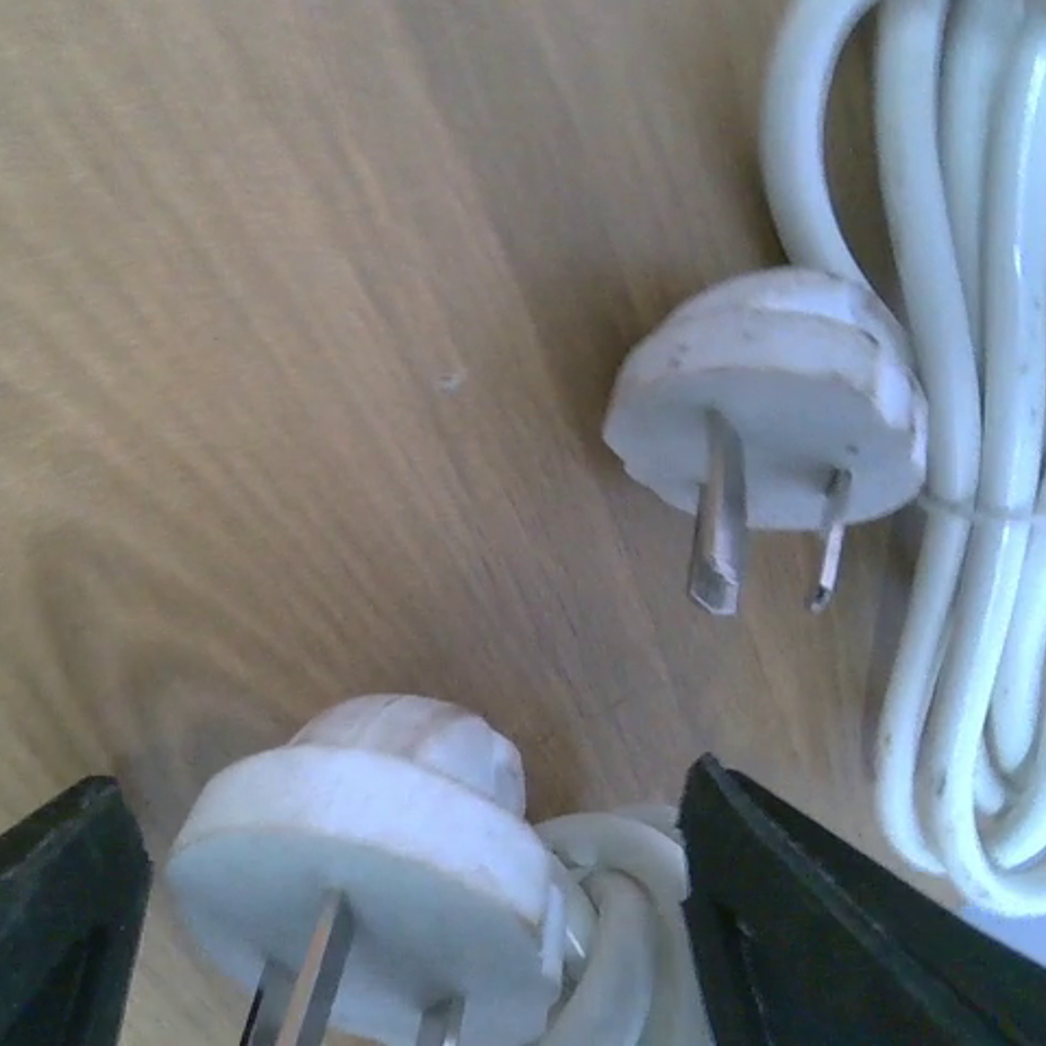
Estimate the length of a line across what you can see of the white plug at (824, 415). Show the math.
Real size ≈ 3.3 cm
Edge pixels: (667, 502), (910, 369)
Apparent size = sqrt((910 - 667)^2 + (502 - 369)^2) = 277 px
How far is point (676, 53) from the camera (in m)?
0.10
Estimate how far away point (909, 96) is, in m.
0.11
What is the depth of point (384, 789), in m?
0.07
